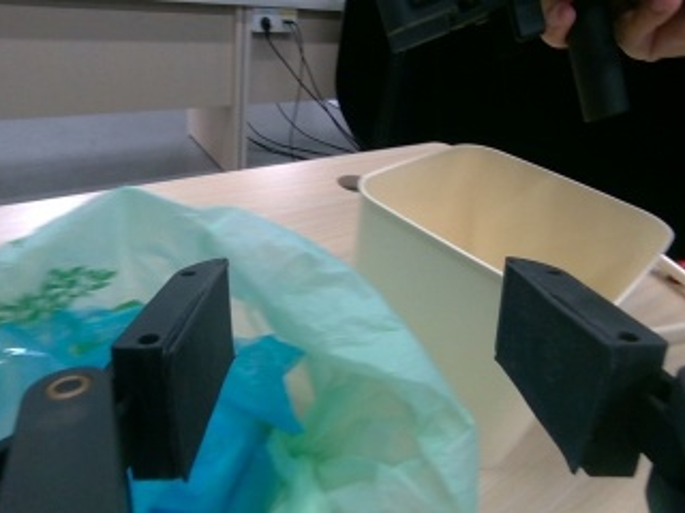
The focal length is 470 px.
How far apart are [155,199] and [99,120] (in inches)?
97.21

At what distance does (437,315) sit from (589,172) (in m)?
1.028

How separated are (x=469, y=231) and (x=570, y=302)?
0.318 m

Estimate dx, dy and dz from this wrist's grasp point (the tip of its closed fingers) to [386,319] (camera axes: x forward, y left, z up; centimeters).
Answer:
(7.8, -1.1, -1.8)

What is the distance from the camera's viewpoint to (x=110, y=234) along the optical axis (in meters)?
0.208

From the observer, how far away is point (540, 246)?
356 mm

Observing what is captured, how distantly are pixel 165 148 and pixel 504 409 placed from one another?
217.2 cm

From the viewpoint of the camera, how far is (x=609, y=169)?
1.073 m

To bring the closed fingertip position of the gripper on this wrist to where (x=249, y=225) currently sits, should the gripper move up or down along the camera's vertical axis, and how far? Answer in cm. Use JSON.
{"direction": "up", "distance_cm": 2.1}

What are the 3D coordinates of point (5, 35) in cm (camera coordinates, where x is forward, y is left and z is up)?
(127.6, 95.2, 62.6)

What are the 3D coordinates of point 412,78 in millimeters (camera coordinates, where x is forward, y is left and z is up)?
(1505, -224, 578)

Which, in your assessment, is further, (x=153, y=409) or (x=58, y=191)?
(x=58, y=191)

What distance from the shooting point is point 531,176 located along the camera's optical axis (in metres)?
0.346

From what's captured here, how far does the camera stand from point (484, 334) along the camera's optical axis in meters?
0.244

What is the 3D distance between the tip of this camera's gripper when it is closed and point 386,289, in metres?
0.174

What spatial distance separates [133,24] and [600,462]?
5.545ft

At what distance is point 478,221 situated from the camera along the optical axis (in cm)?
38.5

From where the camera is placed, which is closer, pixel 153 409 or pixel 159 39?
pixel 153 409

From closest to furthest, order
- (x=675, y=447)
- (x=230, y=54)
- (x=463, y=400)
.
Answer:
(x=675, y=447), (x=463, y=400), (x=230, y=54)

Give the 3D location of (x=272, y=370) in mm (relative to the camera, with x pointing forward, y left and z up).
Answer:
(193, 29, -48)

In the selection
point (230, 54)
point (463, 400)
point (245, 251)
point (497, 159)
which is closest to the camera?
point (245, 251)

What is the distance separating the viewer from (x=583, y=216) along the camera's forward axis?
1.078ft

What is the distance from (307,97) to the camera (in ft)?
5.888

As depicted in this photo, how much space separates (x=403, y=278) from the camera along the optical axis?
0.887 ft

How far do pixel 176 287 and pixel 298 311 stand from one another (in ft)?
0.358

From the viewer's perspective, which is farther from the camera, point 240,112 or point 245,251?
point 240,112

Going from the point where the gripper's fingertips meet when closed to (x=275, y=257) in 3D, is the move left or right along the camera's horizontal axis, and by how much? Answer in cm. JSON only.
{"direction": "left", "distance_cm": 3.6}
